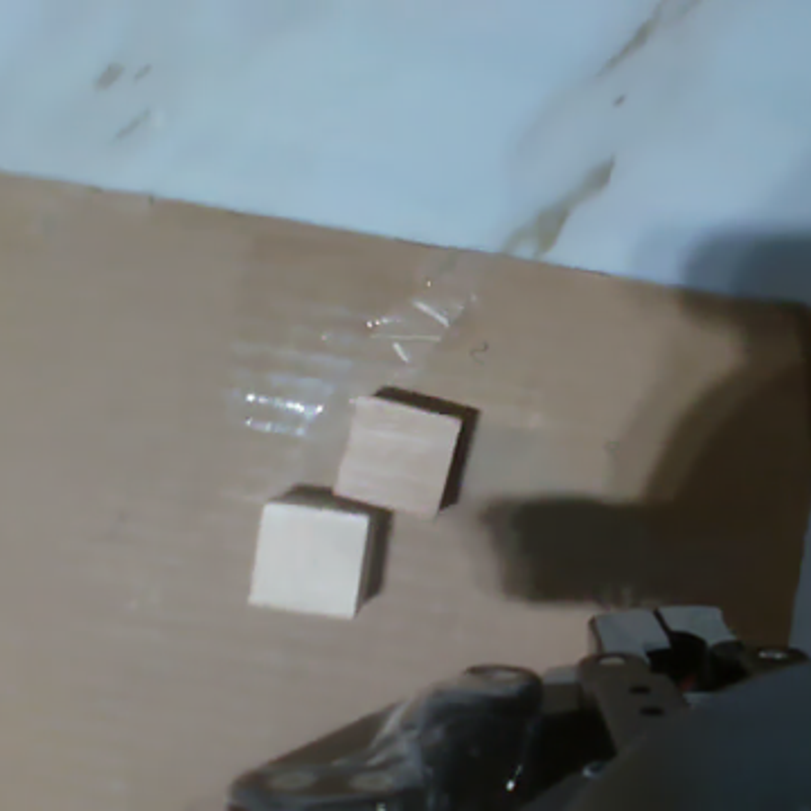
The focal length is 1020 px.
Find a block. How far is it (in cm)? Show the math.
Position in the image: (399, 460)
Opposite edges: (349, 438), (454, 466)
Size in pixels = sqrt((454 - 349)^2 + (466 - 438)^2) = 109 px
Physical size ≈ 3.0 cm
Distance from the camera = focal length * physical size / size in pixels = 1020 * 3.0 / 109 = 28.1 cm
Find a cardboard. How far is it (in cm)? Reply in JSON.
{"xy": [138, 341], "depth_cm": 31.7}
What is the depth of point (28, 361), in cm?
31.7
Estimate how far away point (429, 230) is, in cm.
31.9
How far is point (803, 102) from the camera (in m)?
0.319
